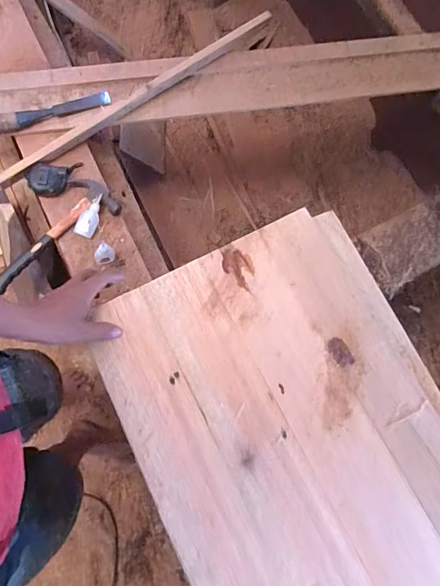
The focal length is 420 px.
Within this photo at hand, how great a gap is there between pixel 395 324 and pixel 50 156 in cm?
68.2

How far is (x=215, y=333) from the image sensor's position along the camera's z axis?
2.092 feet

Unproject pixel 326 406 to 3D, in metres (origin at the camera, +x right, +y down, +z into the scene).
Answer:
(0.145, 0.152, 0.644)

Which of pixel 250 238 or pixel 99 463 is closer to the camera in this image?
pixel 250 238

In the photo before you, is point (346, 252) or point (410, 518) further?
point (346, 252)

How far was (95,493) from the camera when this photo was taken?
1371 mm

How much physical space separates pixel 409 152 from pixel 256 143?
0.574 m

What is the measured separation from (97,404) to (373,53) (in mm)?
1281

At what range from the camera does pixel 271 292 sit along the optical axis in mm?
663

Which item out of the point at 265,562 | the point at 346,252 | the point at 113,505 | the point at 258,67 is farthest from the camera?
the point at 113,505

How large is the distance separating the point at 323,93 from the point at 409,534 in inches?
31.66

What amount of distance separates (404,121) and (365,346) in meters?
1.216

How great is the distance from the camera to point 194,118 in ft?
4.645

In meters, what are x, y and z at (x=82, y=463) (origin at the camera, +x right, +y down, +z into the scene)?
(-0.434, 0.517, 1.378)

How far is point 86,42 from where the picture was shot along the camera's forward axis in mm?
1291

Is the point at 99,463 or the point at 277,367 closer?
the point at 277,367

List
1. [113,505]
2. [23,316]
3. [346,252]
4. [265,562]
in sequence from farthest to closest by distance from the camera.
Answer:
[113,505] → [346,252] → [265,562] → [23,316]

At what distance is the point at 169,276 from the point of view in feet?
2.108

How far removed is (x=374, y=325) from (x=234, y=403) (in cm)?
25.2

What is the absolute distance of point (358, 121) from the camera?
1.605 meters

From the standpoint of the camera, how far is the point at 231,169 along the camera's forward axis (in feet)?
4.955

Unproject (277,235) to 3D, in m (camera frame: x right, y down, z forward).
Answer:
(0.090, -0.097, 0.686)

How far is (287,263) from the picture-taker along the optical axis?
2.226 ft
